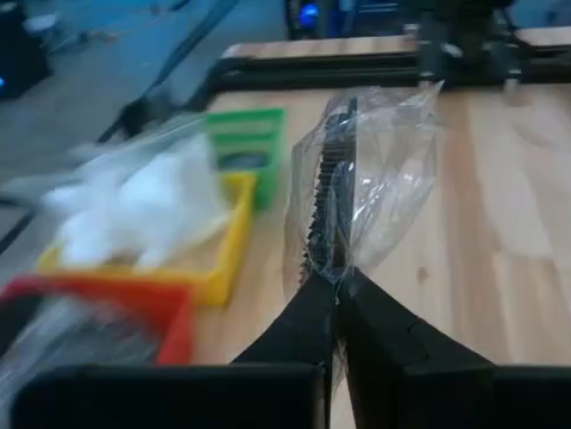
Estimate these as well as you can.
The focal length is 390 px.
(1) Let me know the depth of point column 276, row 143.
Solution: approximately 380 millimeters
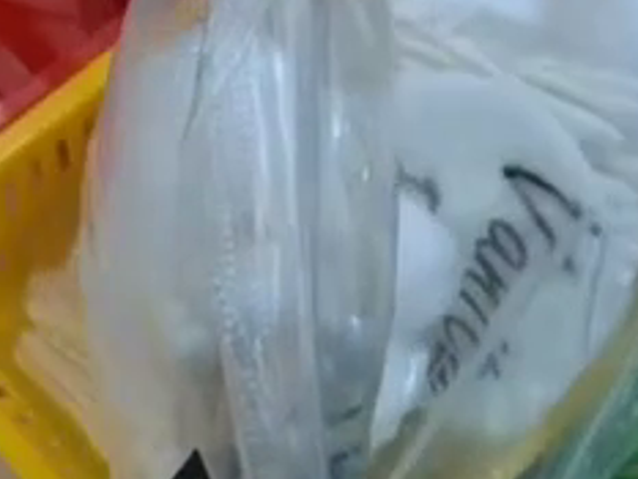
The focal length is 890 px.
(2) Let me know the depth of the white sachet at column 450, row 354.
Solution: approximately 157 millimeters
